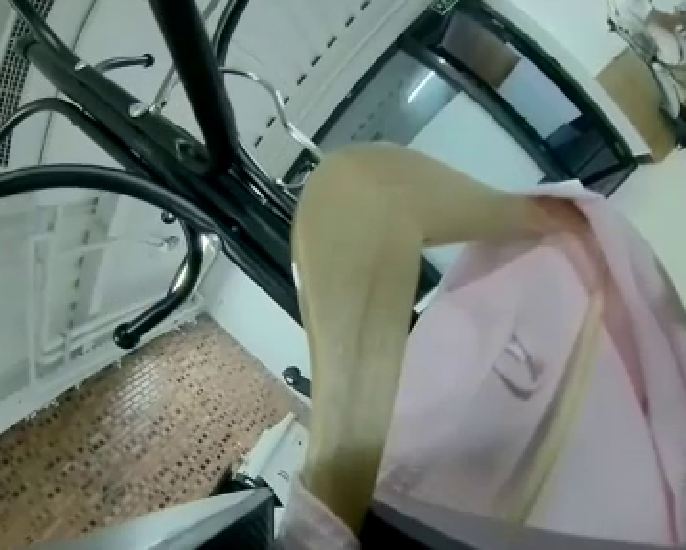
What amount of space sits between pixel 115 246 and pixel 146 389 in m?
1.38

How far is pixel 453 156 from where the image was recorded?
300.7 cm

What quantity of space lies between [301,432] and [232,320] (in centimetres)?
173.1

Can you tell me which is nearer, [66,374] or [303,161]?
[66,374]

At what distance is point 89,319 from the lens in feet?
6.28

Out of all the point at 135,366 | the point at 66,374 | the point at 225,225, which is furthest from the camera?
the point at 135,366

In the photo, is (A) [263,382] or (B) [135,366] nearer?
(B) [135,366]

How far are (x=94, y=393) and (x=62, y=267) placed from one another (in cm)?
112.8

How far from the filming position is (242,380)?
314.8cm

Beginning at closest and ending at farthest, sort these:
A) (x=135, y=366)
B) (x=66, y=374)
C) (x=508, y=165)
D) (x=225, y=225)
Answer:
(x=225, y=225) < (x=66, y=374) < (x=135, y=366) < (x=508, y=165)

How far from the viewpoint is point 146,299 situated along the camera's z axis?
263.5 cm

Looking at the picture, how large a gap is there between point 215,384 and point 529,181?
13.116 ft

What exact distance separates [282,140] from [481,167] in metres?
2.04

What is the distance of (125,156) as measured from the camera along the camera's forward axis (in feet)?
0.58

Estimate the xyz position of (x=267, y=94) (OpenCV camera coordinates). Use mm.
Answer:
(-624, -1636, 2473)

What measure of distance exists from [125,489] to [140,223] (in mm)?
2093

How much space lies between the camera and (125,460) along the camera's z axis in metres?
1.60

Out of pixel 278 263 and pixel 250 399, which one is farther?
pixel 250 399

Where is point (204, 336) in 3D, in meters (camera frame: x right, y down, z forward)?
(-1.716, 0.705, 3.284)

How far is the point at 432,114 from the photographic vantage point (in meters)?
2.98

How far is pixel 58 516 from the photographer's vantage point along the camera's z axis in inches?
37.07

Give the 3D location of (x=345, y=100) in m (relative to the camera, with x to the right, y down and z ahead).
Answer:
(0.061, -1.920, 3.129)

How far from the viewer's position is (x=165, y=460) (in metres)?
1.83
